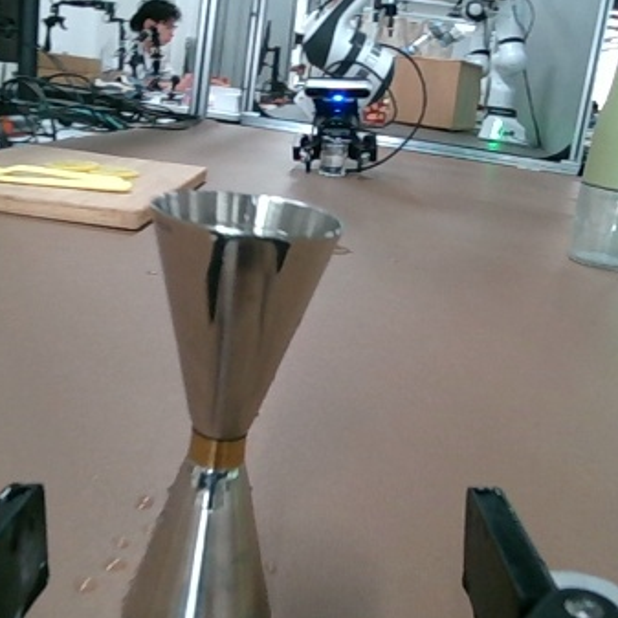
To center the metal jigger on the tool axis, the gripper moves 0 centimetres left and 6 centimetres up.
